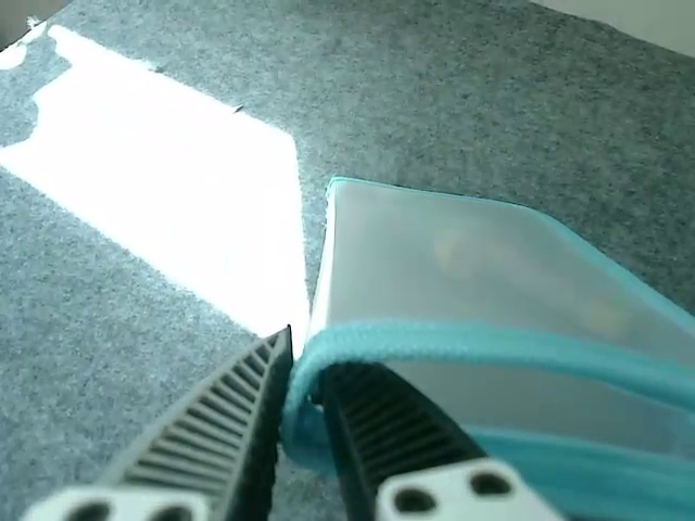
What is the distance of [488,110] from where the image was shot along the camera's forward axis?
0.311m

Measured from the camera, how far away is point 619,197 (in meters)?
0.279

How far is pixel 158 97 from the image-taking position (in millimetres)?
324

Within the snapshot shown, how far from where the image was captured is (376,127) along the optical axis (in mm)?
309

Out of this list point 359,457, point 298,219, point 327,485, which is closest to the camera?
point 359,457

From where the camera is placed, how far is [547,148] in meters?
0.296

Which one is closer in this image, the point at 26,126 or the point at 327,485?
the point at 327,485

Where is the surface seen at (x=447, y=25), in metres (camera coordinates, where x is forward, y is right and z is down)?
(0.344, 0.071, -0.167)

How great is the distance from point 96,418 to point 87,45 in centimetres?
26.1

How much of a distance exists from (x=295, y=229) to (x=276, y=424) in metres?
0.181

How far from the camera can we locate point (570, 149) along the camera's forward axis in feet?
0.968

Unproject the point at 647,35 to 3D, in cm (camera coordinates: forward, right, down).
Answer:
(33.5, 20.6, -15.6)

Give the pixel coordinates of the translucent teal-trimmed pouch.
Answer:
(478,282)

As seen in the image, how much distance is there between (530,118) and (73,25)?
32.7 cm

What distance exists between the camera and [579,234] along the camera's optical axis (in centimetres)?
26.9

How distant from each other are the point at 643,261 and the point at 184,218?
0.832 ft

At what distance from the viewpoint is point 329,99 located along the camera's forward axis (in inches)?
12.59

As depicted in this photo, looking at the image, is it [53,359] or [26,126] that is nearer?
[53,359]
